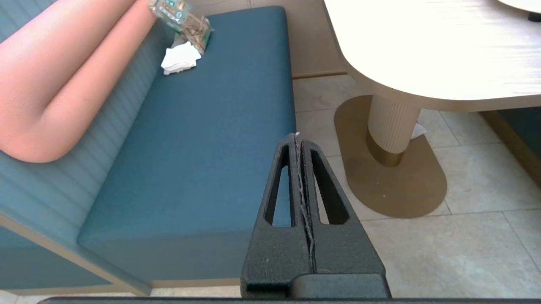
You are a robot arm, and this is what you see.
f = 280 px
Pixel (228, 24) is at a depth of 1.258 m.
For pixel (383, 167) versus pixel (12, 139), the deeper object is pixel (383, 167).
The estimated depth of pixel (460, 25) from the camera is 0.458 m.
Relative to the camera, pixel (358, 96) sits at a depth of 1.499 m.
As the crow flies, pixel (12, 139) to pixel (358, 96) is 1.413 m.
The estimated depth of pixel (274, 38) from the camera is 1.106 m.
